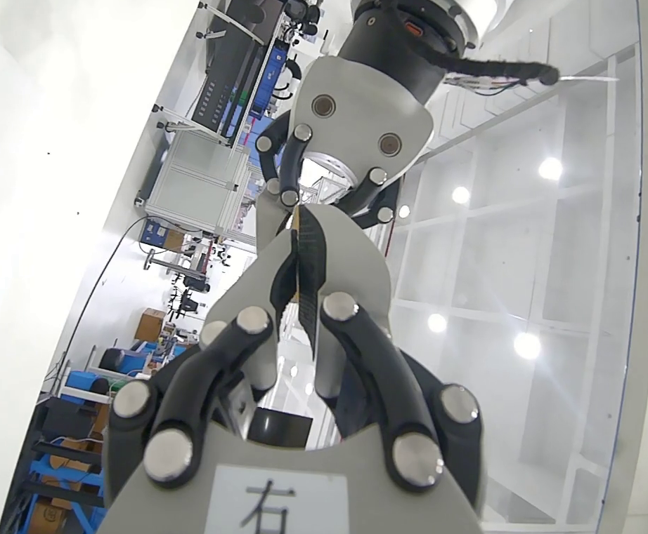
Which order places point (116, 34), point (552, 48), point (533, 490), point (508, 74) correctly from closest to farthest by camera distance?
point (508, 74)
point (116, 34)
point (533, 490)
point (552, 48)

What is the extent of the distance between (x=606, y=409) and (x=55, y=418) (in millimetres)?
4025

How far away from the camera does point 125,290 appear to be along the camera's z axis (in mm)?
3707

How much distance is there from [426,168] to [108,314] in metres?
4.899

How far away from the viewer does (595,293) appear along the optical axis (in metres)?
3.224

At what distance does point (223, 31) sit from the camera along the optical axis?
9.505ft

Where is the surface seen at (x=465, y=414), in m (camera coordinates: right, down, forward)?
(0.029, 0.029, 0.074)

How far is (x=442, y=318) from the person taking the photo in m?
4.508

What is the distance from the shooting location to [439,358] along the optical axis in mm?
4408

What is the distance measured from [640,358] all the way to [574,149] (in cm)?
216.0

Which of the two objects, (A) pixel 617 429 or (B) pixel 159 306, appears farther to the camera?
(B) pixel 159 306

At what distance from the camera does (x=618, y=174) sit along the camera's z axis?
3.224 metres

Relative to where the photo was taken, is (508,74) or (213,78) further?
(213,78)

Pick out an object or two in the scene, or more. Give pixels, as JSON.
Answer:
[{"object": "thin key", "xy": [296, 295]}]

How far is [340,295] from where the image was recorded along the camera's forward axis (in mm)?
91

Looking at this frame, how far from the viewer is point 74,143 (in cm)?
29.6

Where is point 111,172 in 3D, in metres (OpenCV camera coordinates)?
(-0.285, -0.127, 0.417)

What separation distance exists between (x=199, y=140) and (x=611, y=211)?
387.0 cm
